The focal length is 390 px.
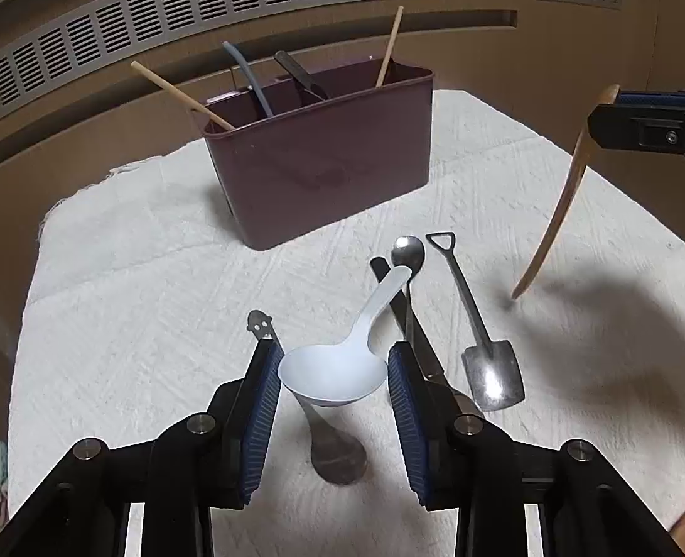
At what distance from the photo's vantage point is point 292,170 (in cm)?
27.0

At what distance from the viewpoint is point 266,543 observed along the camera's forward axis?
16.0cm

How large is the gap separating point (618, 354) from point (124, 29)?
1.760 feet

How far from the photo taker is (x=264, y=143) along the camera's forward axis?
0.245 meters

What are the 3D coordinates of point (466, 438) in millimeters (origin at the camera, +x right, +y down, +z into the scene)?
(25, 33, 72)

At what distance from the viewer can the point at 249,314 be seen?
26.3cm

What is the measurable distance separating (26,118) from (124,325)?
1.000 feet

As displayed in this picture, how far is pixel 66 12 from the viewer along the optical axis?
0.842 feet

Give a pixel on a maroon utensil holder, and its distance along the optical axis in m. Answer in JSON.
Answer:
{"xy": [324, 174], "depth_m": 0.284}

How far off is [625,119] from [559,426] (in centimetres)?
16.4

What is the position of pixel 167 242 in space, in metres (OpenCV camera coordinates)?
(-0.158, -0.030, 0.323)

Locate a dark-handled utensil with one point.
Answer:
[382, 269]

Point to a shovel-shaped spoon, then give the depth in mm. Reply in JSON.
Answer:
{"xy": [490, 376], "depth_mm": 212}

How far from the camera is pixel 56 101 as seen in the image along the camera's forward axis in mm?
318

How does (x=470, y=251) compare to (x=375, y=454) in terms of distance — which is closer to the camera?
(x=375, y=454)

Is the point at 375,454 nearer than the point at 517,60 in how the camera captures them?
Yes

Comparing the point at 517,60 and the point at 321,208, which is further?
the point at 517,60

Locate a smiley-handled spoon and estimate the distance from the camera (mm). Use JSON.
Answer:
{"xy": [337, 458], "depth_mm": 191}

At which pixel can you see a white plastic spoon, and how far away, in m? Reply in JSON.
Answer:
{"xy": [331, 376], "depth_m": 0.135}

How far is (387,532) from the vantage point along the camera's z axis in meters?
0.161

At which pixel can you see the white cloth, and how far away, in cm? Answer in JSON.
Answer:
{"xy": [142, 325], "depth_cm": 26.2}

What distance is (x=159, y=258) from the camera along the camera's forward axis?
31.0 cm

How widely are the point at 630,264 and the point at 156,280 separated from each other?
0.393 metres
